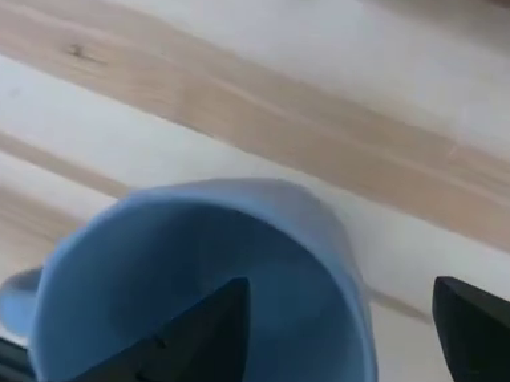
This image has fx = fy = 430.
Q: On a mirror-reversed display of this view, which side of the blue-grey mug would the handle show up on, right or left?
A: right
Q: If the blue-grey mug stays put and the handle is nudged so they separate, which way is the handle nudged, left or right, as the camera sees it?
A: left
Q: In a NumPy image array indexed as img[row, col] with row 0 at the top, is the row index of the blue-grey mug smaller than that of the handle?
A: yes
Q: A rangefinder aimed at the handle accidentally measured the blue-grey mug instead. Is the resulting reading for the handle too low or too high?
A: too high
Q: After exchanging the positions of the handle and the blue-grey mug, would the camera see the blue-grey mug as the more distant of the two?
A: no
